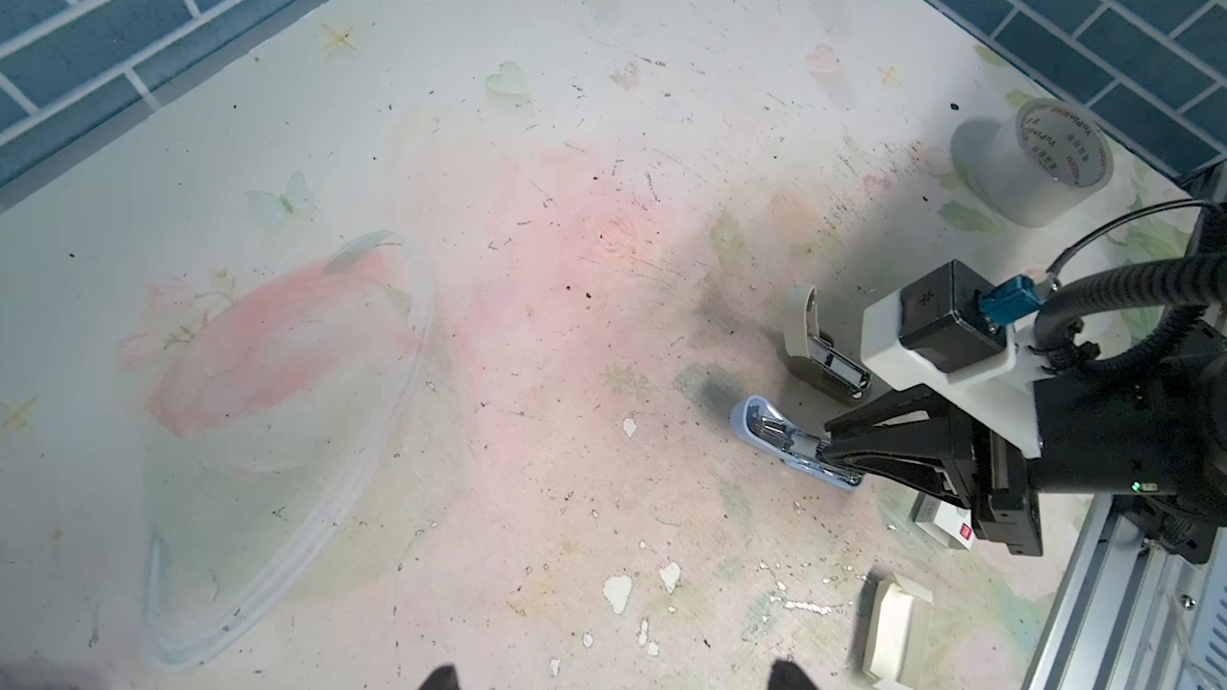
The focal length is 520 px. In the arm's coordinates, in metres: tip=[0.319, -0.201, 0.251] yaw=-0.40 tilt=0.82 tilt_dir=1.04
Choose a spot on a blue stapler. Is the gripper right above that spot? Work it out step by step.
Blue stapler: at (778, 437)
Spot straight below the gripper: (550, 618)
Offset right in the image: about 0.149 m
Offset up in the image: about 0.103 m
Image right, in the arm's axes = (cos(yaw), sin(yaw)) = (cos(-0.40), sin(-0.40)) = (0.921, -0.389)
Image up, in the arm's axes = (-sin(yaw), cos(yaw)) = (0.389, 0.921)
Move = offset right * image right + offset up * image up = 0.149 * (0.921, -0.389) + 0.103 * (0.389, 0.921) = (0.177, 0.037) m
Target = tip + move = (0.319, -0.201) + (0.177, 0.037) = (0.496, -0.164) m
Distance to move = sqrt(0.177^2 + 0.037^2) = 0.181 m
Lined up (within 0.02 m)? 0.181 >= 0.02, so no
